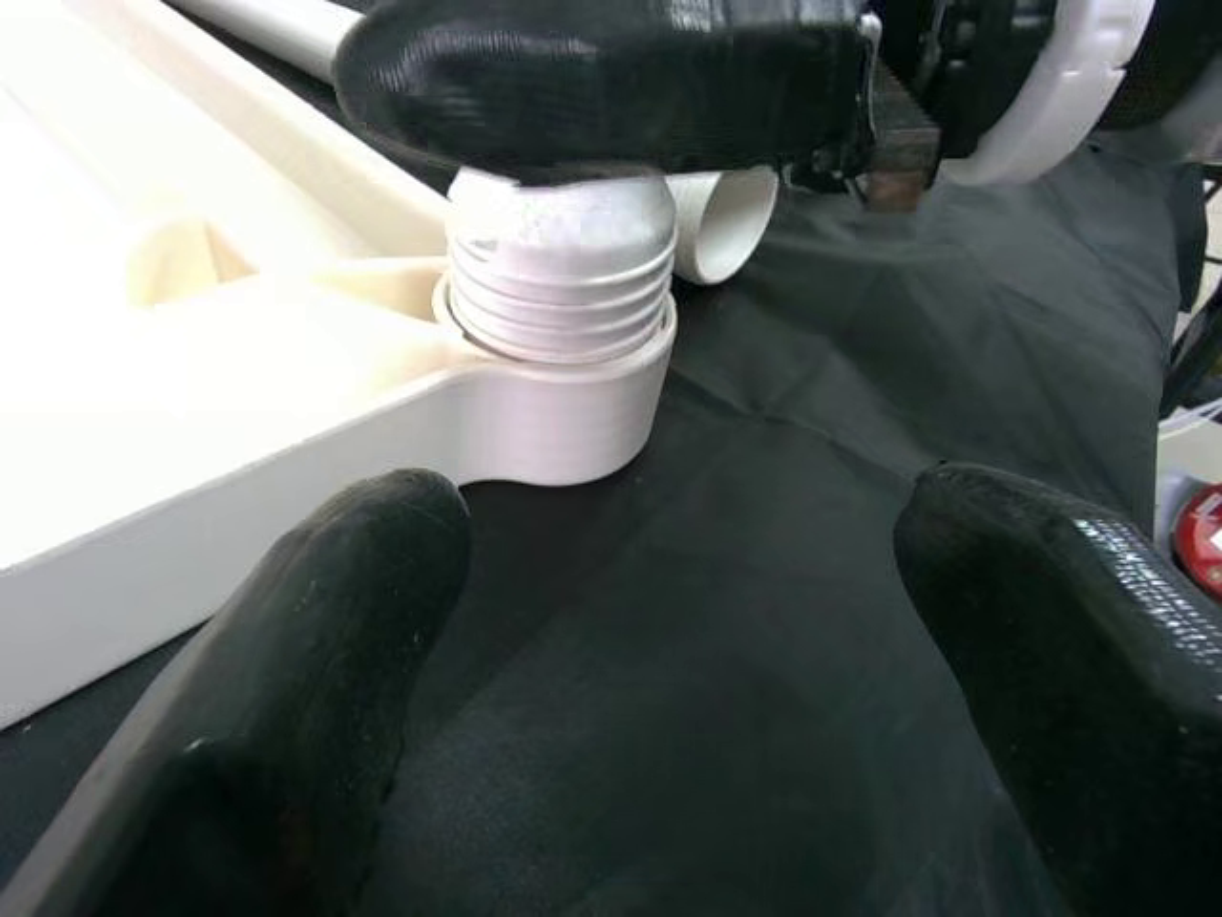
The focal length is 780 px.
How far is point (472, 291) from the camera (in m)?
0.145
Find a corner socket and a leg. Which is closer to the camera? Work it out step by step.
Corner socket: pixel (556, 392), depth ≈ 15.8 cm
Leg: pixel (564, 266), depth ≈ 13.5 cm
Comparison: 13.5 < 15.8
Closer to the camera: leg
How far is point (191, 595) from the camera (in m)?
0.132
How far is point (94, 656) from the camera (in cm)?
12.7
